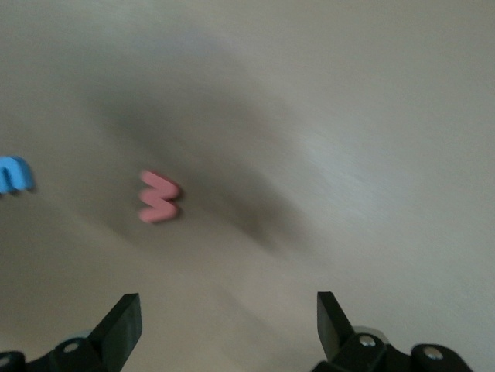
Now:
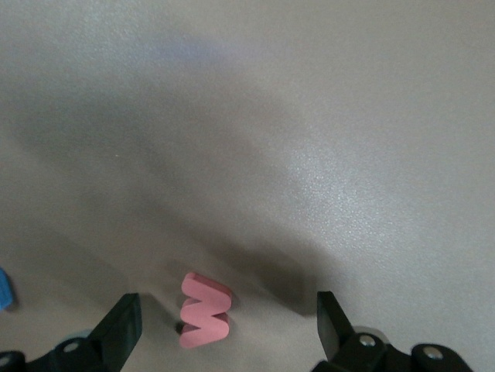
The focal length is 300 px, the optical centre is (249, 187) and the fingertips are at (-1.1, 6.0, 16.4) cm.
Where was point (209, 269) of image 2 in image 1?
[166, 171]
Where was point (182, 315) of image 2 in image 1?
[141, 196]
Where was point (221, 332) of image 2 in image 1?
[169, 211]
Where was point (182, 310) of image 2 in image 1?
[140, 192]
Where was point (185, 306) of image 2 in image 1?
[142, 190]
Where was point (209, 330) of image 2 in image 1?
[159, 208]
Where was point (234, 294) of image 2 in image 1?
[183, 189]
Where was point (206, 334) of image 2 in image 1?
[157, 211]
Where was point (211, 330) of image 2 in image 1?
[161, 209]
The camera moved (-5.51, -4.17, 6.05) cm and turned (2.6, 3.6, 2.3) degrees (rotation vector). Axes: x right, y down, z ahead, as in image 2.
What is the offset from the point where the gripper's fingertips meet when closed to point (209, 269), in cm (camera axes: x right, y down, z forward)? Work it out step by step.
Same point in image 1: (166, 171)
Lens distortion: small
With the camera's turn undone = (166, 171) rotated by (-2.6, -3.6, -2.3) degrees = (145, 188)
Disparity in y = 188 - 269 = -81 px
Pixels from centre = 188 - 187 = 1 px
Depth = (focal length · move down - pixels from centre · move ahead) / disparity = (300 · (-4.17) - 1 · 6.05) / (-81) = (-1251 - 6.05) / (-81) = -1257.05 / (-81) = 15.5 cm
Right of the camera = (x - centre x) · depth / focal length = (209 - 249) · 15.5 / 300 = -2.1 cm
Down from the camera = (y - centre y) · depth / focal length = (269 - 187) · 15.5 / 300 = 4.2 cm
Offset = (right, down, depth) - fingertips = (-2.1, 4.2, 15.5) - (-1.1, 6.0, 16.4) = (-1.0, -1.8, -0.9) cm
Between the fingers? maybe
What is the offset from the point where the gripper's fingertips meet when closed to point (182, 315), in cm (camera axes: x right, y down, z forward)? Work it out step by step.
Same point in image 1: (141, 196)
Lens distortion: small
With the camera's turn undone = (141, 196) rotated by (-2.6, -3.6, -2.3) degrees = (120, 215)
Disparity in y = 215 - 315 = -100 px
Pixels from centre = 215 - 187 = 28 px
Depth = (focal length · move down - pixels from centre · move ahead) / disparity = (300 · (-4.17) - 28 · 6.05) / (-100) = (-1251 - 169.4) / (-100) = -1420.4 / (-100) = 14.2 cm
Right of the camera = (x - centre x) · depth / focal length = (182 - 249) · 14.2 / 300 = -3.2 cm
Down from the camera = (y - centre y) · depth / focal length = (315 - 187) · 14.2 / 300 = 6.1 cm
Offset = (right, down, depth) - fingertips = (-3.2, 6.1, 14.2) - (-1.1, 6.0, 16.4) = (-2.1, 0.1, -2.2) cm
Between the fingers? maybe
